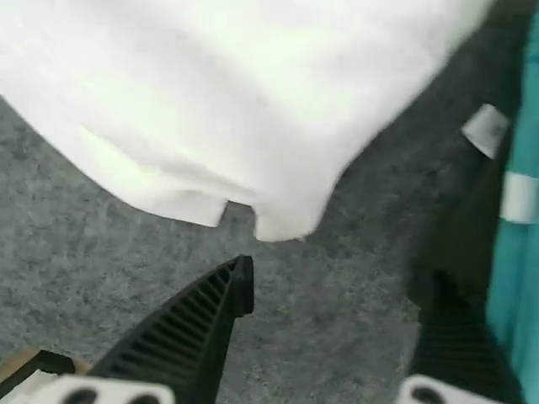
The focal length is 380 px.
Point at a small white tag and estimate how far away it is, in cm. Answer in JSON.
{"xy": [486, 130], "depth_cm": 14.4}
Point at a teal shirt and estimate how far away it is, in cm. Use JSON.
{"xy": [526, 168], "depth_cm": 11.7}
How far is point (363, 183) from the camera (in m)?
0.152
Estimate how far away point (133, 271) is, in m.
0.162
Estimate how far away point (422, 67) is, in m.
0.138
